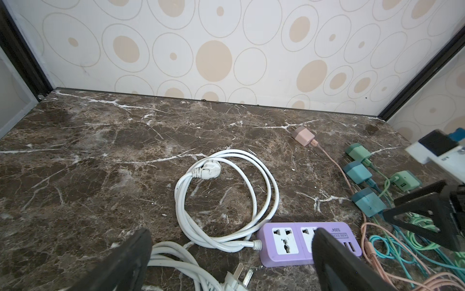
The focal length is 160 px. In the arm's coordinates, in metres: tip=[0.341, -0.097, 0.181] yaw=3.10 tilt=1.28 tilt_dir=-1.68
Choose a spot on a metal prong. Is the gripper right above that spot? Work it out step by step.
Metal prong: at (249, 274)
Spot straight below the gripper: (202, 286)
Error right in the picture ≈ 0.063 m
Error up in the picture ≈ 0.015 m
Picture right, in the arm's axes = (cos(yaw), sin(yaw)) = (cos(3.10), sin(3.10)) = (-0.999, 0.042)
Picture up, in the arm's axes = (-sin(yaw), cos(yaw)) = (-0.042, -0.999)
Move = error right × picture right + error up × picture up = 0.063 × (-0.999, 0.042) + 0.015 × (-0.042, -0.999) = (-0.064, -0.012) m
Goal = tip + move = (0.341, -0.097) + (-0.064, -0.012) = (0.277, -0.109) m
Distance to move = √((-0.064)² + (-0.012)²) = 0.065 m
Lined up (within 0.02 m)? 0.065 ≥ 0.02, so no
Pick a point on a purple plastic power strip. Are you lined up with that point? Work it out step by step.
Purple plastic power strip: at (286, 238)
Spot straight below the gripper: (202, 286)
Error right in the picture ≈ 0.119 m
Error up in the picture ≈ 0.052 m
Picture right, in the arm's axes = (cos(yaw), sin(yaw)) = (cos(3.10), sin(3.10)) = (-0.999, 0.042)
Picture up, in the arm's axes = (-sin(yaw), cos(yaw)) = (-0.042, -0.999)
Move = error right × picture right + error up × picture up = 0.119 × (-0.999, 0.042) + 0.052 × (-0.042, -0.999) = (-0.121, -0.047) m
Goal = tip + move = (0.341, -0.097) + (-0.121, -0.047) = (0.220, -0.144) m
Distance to move = √((-0.121)² + (-0.047)²) = 0.130 m
Lined up (within 0.02 m)? 0.130 ≥ 0.02, so no
